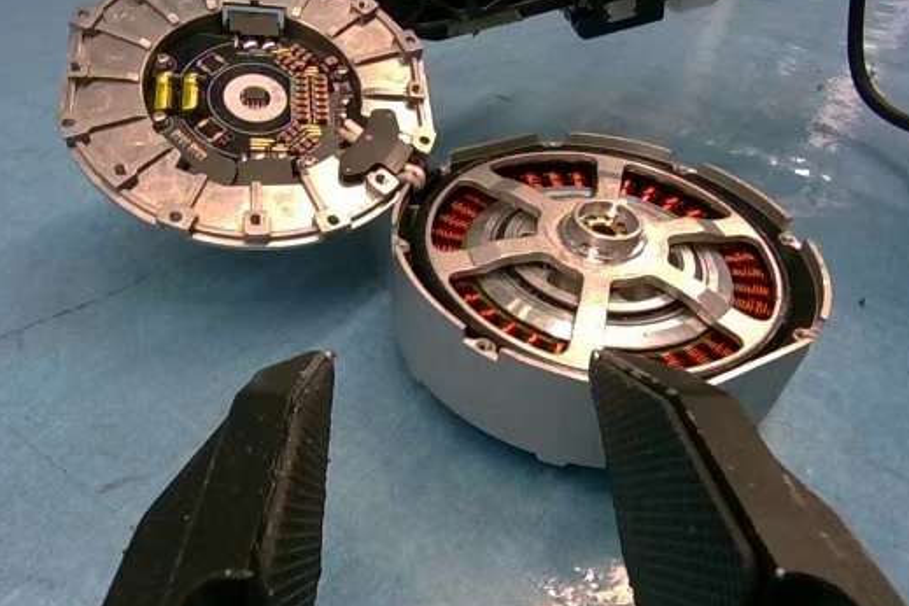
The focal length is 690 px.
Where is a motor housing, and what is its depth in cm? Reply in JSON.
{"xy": [493, 382], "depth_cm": 14.2}
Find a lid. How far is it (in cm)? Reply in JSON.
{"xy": [242, 95], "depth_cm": 17.8}
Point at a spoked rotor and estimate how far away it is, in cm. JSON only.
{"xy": [603, 228], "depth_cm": 16.3}
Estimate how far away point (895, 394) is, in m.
0.188
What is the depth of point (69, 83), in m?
0.165
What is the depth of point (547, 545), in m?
0.148
